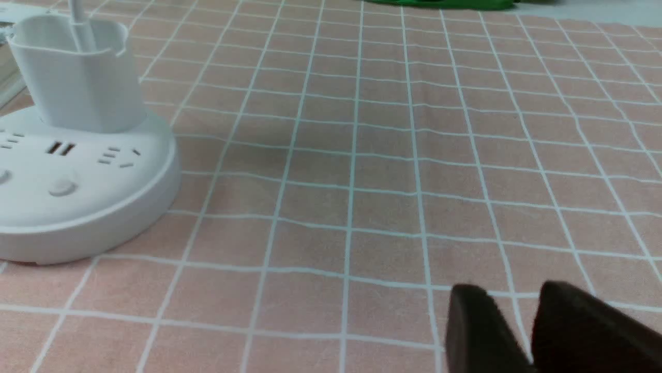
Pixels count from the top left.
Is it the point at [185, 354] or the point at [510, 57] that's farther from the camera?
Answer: Of the two, the point at [185, 354] and the point at [510, 57], the farther is the point at [510, 57].
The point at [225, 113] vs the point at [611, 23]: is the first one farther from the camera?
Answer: No.
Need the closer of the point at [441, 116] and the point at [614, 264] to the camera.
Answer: Comparing the point at [441, 116] with the point at [614, 264], the nearer to the camera is the point at [614, 264].
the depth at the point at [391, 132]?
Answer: From the lens, the point at [391, 132] is about 38 cm away.
